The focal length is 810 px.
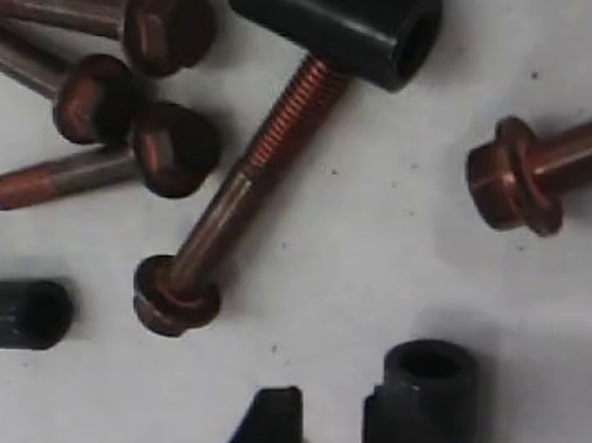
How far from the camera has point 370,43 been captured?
0.131m

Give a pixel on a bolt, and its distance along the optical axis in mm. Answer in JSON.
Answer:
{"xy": [239, 195], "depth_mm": 163}

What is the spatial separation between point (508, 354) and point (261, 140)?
6.2 centimetres

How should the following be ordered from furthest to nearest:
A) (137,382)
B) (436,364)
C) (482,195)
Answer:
(137,382)
(436,364)
(482,195)

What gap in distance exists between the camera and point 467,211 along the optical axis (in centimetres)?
14.7

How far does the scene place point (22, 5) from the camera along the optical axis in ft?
0.580

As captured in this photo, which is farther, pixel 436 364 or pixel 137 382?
pixel 137 382

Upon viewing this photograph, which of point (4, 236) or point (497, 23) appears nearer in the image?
point (497, 23)

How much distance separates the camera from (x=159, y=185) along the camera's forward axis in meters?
0.167

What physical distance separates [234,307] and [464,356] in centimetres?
5.5

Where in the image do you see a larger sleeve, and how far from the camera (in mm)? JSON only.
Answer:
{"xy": [335, 4], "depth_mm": 133}

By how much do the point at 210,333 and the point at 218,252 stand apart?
0.089 feet

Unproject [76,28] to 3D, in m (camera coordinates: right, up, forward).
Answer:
(-0.046, 0.040, 0.172)

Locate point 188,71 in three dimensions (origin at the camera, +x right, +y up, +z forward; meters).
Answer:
(-0.023, 0.032, 0.173)

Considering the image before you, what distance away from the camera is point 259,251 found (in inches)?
6.92

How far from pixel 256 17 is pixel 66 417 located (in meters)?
0.135

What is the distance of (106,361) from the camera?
0.212 metres

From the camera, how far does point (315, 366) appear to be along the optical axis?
17.6 centimetres

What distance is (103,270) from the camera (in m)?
0.204
